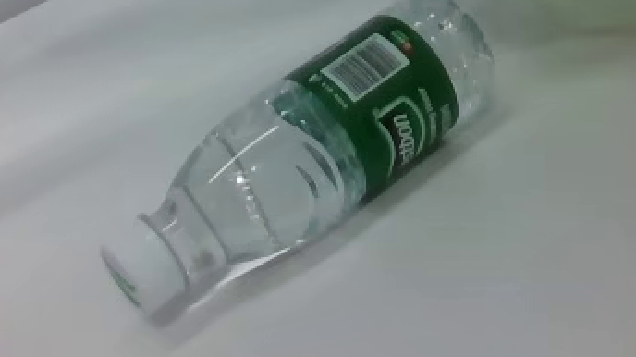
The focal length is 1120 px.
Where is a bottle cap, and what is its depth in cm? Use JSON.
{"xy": [143, 267], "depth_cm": 41.6}
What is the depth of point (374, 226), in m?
0.45
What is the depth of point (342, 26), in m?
0.64
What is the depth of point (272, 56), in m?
0.64
